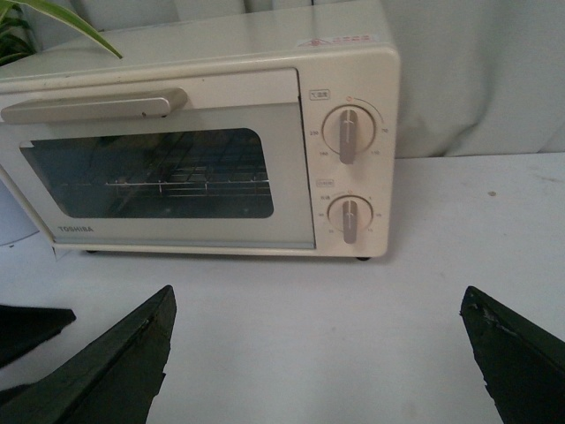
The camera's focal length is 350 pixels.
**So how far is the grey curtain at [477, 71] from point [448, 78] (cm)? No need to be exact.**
3 centimetres

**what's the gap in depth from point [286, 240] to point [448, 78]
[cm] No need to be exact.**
8 centimetres

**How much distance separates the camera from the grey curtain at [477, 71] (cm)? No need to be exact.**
39 centimetres

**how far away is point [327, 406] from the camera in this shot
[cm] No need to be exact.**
25 centimetres

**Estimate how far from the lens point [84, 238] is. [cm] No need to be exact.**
37 centimetres

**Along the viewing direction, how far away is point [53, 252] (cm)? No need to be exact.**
42 centimetres

